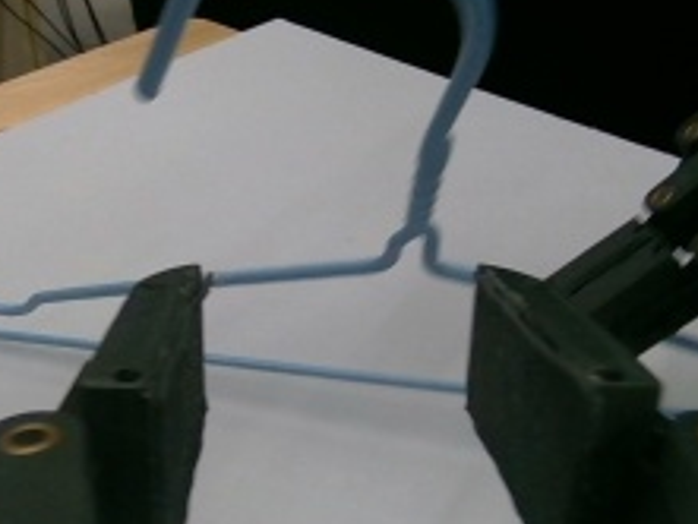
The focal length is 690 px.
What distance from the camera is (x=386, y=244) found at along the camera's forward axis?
350 millimetres

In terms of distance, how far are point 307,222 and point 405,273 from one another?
6.0 centimetres

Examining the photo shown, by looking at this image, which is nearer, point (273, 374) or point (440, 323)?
point (273, 374)

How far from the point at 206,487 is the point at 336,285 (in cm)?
12.2

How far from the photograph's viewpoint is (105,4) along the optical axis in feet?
5.704

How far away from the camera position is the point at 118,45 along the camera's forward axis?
554mm

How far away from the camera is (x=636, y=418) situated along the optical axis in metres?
0.074

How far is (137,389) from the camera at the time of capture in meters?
0.071

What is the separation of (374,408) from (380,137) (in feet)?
0.706

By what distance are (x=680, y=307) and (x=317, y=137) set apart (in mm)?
284

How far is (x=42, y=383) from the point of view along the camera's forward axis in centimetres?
25.9

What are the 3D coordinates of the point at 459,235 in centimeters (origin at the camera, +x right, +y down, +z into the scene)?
(5.6, -1.4, 36.8)

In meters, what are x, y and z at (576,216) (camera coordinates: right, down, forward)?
(0.123, -0.025, 0.393)

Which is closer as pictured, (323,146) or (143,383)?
(143,383)

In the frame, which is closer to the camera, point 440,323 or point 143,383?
point 143,383

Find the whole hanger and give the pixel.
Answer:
[418,200]

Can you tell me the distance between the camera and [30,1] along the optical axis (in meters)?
1.400

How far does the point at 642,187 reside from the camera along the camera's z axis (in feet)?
1.388
